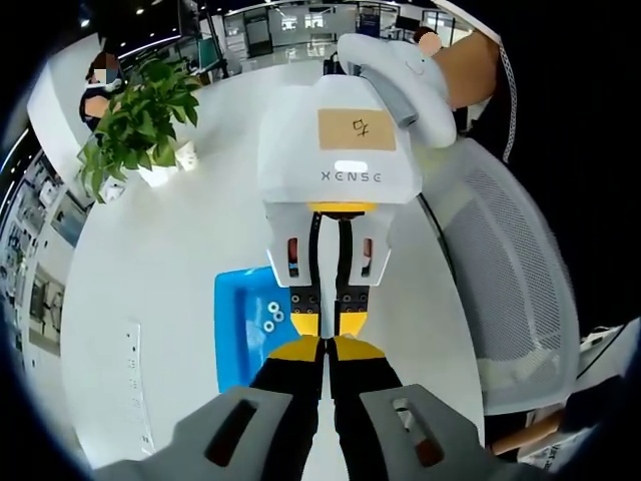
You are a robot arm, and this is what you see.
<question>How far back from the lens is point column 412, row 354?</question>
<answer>24.3 cm, roughly.</answer>
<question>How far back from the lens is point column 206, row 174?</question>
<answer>45.0 cm, roughly.</answer>
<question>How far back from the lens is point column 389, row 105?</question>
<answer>6.5 cm, roughly.</answer>
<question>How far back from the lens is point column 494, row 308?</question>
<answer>23.6 cm, roughly.</answer>
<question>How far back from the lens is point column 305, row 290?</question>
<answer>14.5 cm, roughly.</answer>
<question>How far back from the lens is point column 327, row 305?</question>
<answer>28.7 cm, roughly.</answer>
